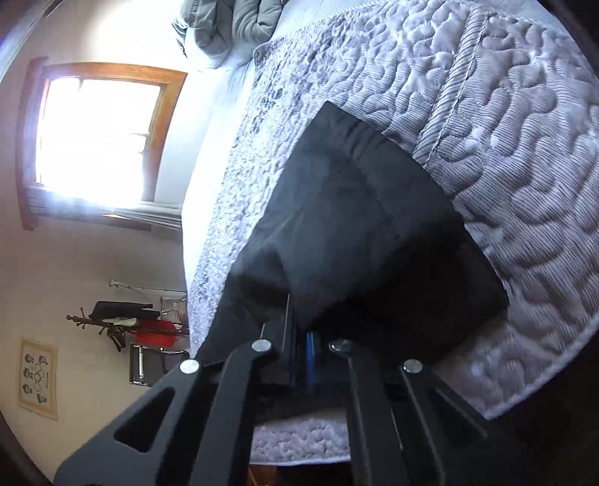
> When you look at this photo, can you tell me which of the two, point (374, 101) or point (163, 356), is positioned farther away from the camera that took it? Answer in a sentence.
Point (163, 356) is more distant.
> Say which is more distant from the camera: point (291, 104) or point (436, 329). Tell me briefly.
Point (291, 104), by depth.
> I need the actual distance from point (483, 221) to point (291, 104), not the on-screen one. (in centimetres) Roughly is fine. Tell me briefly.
Estimated: 31 centimetres.
